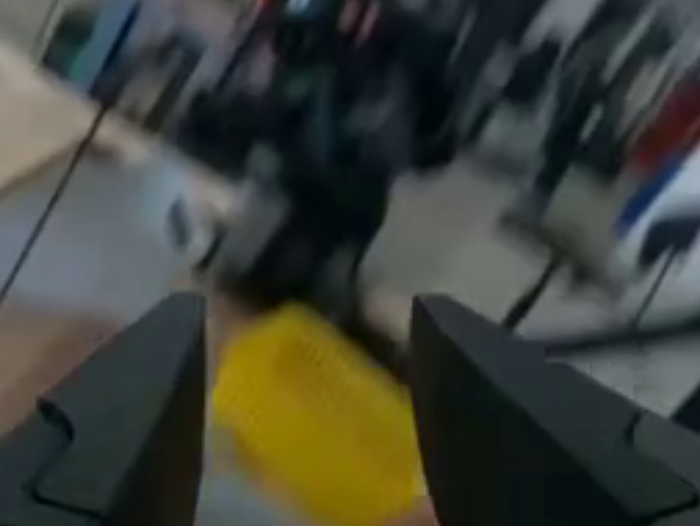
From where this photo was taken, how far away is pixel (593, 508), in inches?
2.7 inches.
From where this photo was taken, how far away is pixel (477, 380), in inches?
3.4 inches.
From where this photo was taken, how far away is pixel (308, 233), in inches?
30.7 inches.
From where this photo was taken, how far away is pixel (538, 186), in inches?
103.9 inches.
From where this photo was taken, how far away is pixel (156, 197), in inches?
28.1 inches.
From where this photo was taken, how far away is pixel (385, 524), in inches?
25.1 inches.
